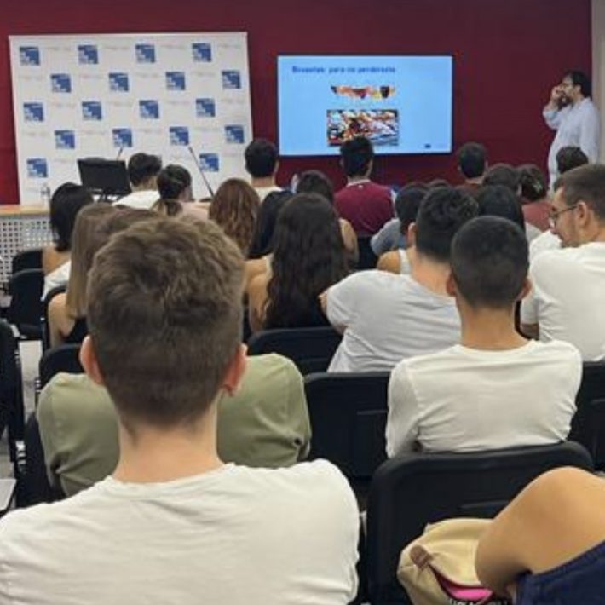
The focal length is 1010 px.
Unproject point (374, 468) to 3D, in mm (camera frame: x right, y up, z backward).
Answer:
(193, -445, -2725)

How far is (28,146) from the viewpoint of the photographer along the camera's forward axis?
891 centimetres

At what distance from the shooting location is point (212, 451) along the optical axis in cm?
125

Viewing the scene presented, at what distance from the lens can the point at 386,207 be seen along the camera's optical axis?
20.7ft

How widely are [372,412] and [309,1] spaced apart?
7.71m

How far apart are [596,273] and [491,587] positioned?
2.08 meters

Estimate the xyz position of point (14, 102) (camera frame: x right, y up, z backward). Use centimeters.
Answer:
(-251, 174, -886)

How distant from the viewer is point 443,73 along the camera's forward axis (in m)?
9.84

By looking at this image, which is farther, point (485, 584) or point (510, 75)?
point (510, 75)

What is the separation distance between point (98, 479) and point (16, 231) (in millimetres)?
6153

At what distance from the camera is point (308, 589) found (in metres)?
1.25

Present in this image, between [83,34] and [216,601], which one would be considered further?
[83,34]

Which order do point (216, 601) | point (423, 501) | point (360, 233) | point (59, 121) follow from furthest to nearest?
1. point (59, 121)
2. point (360, 233)
3. point (423, 501)
4. point (216, 601)

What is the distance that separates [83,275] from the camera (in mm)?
3301

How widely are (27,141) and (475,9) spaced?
15.1ft

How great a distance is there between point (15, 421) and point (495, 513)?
2253mm

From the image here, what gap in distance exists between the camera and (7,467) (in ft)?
13.8

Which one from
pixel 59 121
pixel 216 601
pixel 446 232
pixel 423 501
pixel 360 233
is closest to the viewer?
pixel 216 601

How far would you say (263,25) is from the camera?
955 centimetres

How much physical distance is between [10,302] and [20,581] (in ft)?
12.9

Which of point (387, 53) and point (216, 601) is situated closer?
point (216, 601)

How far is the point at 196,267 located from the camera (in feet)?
4.07

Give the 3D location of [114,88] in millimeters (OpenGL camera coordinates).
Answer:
(-1682, 1919, -9086)
